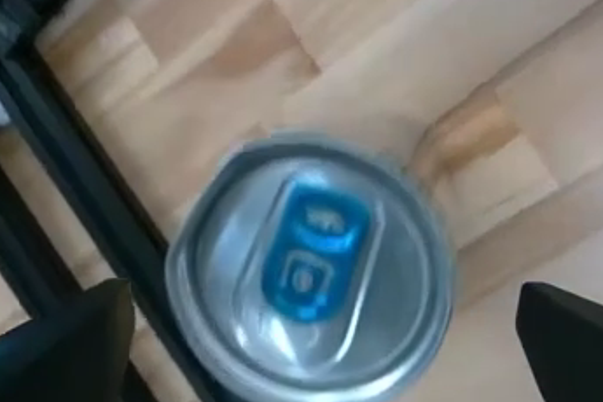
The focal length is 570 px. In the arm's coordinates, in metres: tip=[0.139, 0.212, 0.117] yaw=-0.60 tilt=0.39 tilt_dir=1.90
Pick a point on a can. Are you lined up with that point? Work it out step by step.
Can: at (311, 273)
Spot straight below the gripper: (328, 304)
Error right in the image ≈ 0.000 m
Error up in the image ≈ 0.009 m
Image right, in the arm's axes = (cos(yaw), sin(yaw)) = (cos(-0.60), sin(-0.60)) = (0.825, -0.565)
Image up, in the arm's axes = (-sin(yaw), cos(yaw)) = (0.565, 0.825)
Move = error right × image right + error up × image up = 0.000 × (0.825, -0.565) + 0.009 × (0.565, 0.825) = (0.005, 0.007) m
Goal = tip + move = (0.139, 0.212) + (0.005, 0.007) = (0.144, 0.219) m
Distance to move = √(0.005² + 0.007²) = 0.009 m
Lined up (within 0.02 m)? 0.009 < 0.02, so yes
